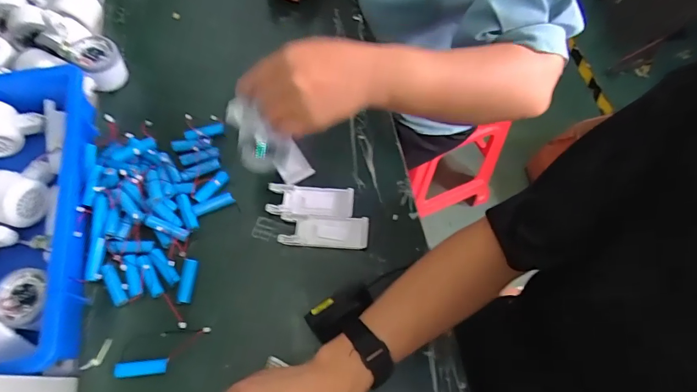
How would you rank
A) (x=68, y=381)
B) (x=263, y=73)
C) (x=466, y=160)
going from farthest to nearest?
(x=466, y=160)
(x=68, y=381)
(x=263, y=73)

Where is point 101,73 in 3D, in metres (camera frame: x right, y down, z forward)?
(-0.337, -0.168, 0.570)

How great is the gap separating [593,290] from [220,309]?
1.235ft

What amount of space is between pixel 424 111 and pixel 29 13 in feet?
1.99

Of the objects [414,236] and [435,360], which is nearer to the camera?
[435,360]

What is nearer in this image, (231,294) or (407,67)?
(407,67)

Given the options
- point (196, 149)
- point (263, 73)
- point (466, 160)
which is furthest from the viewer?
point (466, 160)

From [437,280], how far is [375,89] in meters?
0.20

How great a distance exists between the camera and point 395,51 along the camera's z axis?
390 millimetres

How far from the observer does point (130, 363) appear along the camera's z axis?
17.35 inches

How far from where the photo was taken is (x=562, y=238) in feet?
1.21

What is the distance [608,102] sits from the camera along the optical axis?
1.73 metres

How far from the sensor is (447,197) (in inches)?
49.16

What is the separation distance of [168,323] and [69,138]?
25.5 cm

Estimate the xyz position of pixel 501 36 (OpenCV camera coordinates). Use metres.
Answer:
(0.161, -0.169, 0.441)

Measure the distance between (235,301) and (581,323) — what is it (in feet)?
1.15

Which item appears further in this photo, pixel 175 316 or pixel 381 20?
pixel 381 20

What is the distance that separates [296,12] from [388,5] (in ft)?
0.59

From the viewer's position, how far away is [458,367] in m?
0.46

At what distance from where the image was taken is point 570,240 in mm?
363

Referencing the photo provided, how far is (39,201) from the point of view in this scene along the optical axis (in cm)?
49.8

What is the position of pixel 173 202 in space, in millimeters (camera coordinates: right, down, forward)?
(-220, 8, 526)

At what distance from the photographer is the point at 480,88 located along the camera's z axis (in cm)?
42.5
